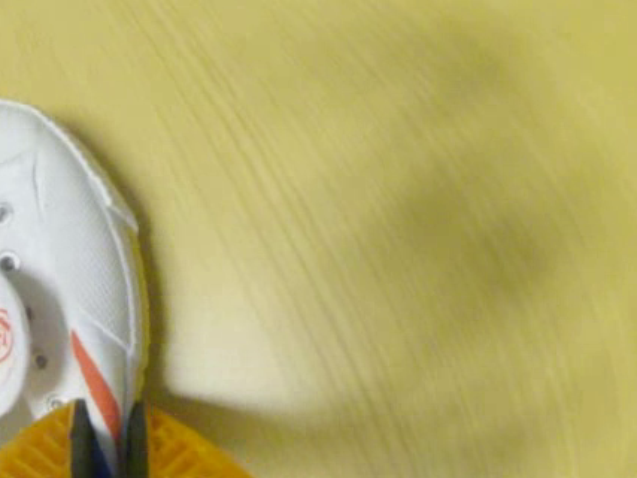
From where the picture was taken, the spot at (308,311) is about 0.176 metres away.
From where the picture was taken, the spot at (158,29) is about 0.212 metres away.
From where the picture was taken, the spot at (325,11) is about 0.216 metres away.
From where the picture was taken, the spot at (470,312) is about 0.178 metres away.
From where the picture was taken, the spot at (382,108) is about 0.200 metres away.
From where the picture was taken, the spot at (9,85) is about 0.202 metres away.
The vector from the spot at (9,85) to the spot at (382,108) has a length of 0.184 metres.
